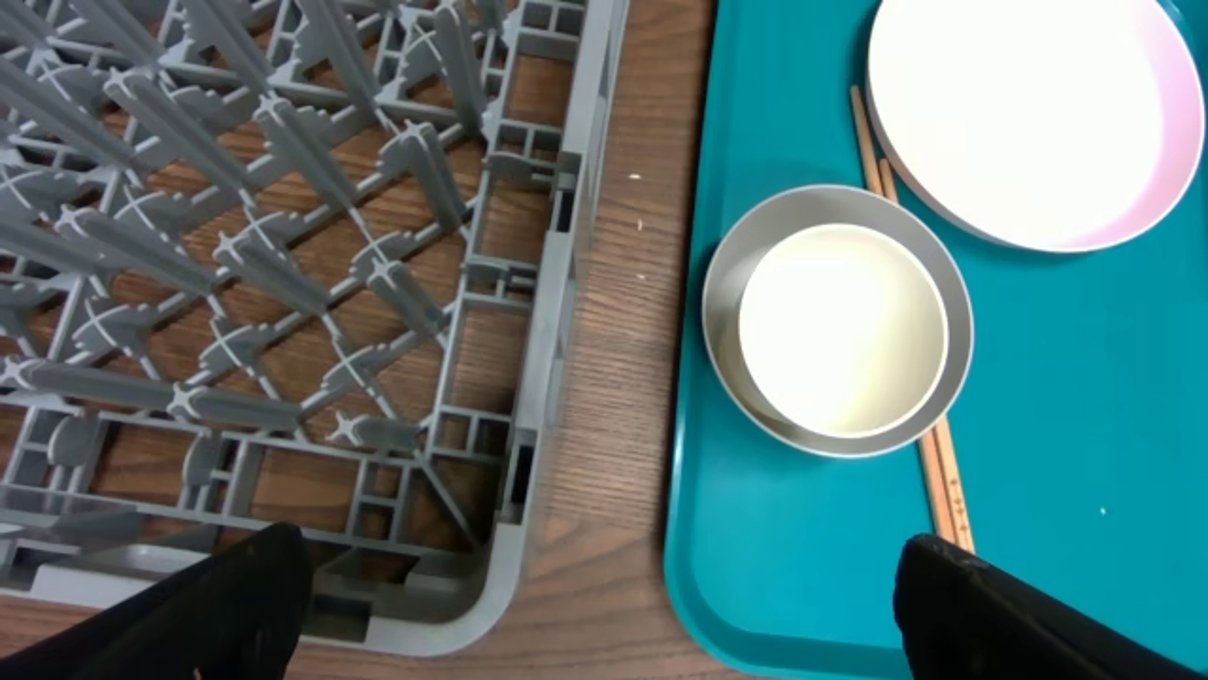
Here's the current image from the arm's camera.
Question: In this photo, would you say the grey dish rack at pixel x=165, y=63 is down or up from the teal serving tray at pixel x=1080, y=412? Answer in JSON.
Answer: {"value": "up"}

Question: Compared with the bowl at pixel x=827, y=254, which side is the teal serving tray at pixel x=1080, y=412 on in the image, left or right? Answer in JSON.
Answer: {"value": "right"}

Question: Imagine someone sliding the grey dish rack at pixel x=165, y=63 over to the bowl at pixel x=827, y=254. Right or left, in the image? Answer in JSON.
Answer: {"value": "right"}

